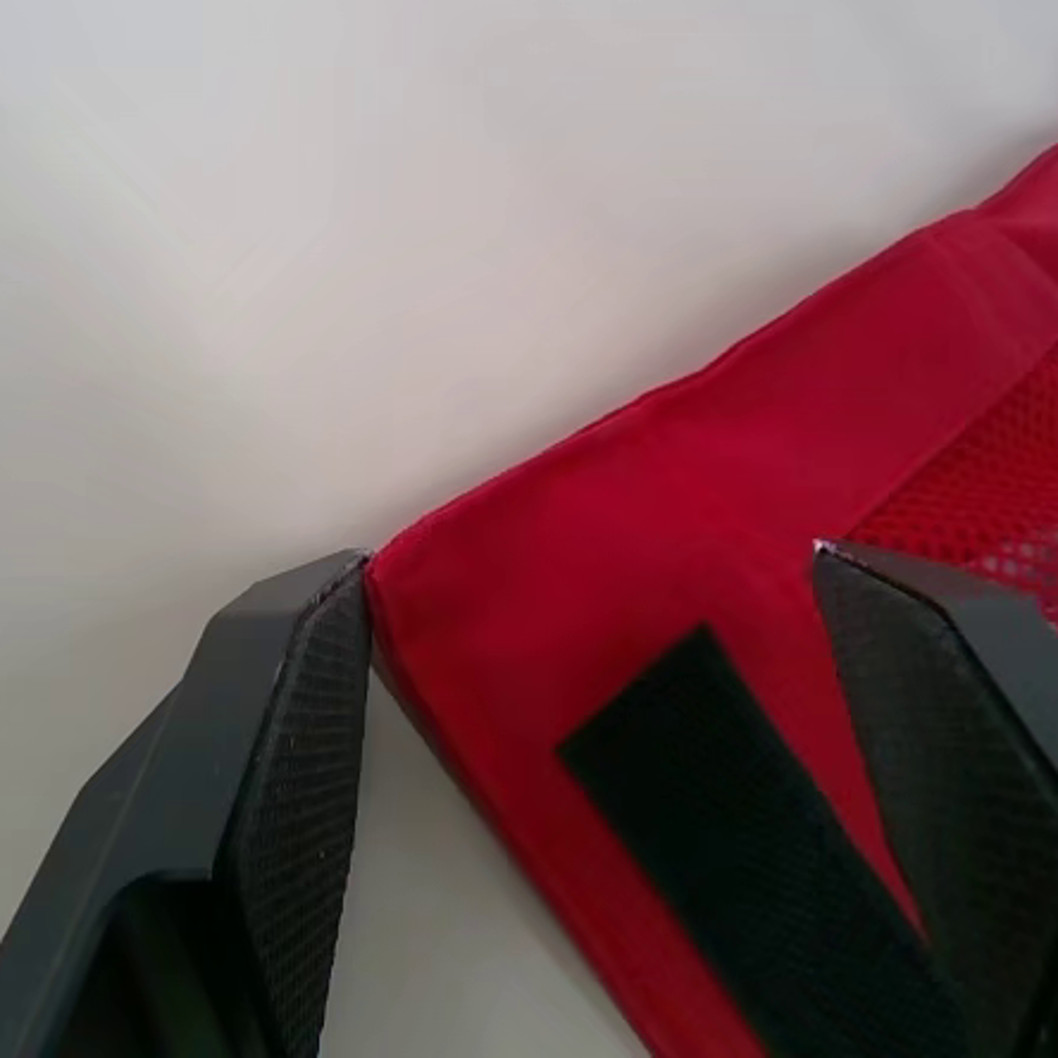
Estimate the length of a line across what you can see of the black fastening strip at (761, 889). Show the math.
Actual size ≈ 2.0 cm
Edges: (692, 939), (846, 831)
Size in the image = sqrt((846 - 692)^2 + (939 - 831)^2) = 188 px
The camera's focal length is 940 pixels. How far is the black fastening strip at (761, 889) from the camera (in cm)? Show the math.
Distance = focal length * actual size / size in the image = 940 * 2.0 / 188 = 10.0 cm
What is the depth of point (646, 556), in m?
0.113
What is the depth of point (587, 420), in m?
0.125
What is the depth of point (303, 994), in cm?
6.9
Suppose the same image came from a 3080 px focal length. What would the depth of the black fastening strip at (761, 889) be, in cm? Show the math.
Distance = focal length * actual size / size in the image = 3080 * 2.0 / 188 = 32.8 cm
